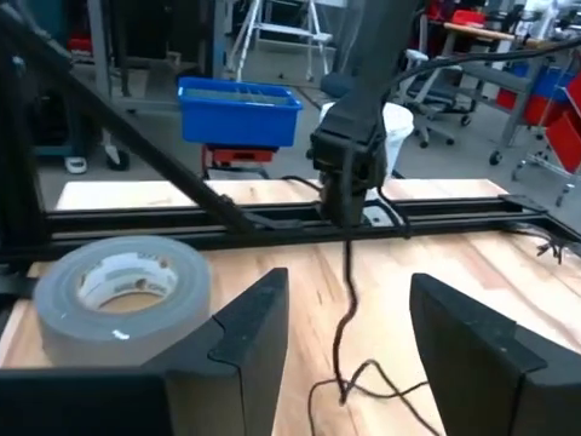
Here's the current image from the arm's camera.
Do I correct left or right to get aligned with the tape roll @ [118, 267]?
(a) right
(b) left
b
how far till the fingertips are even with the tape roll
(a) 40.4 centimetres
(b) 22.4 centimetres
b
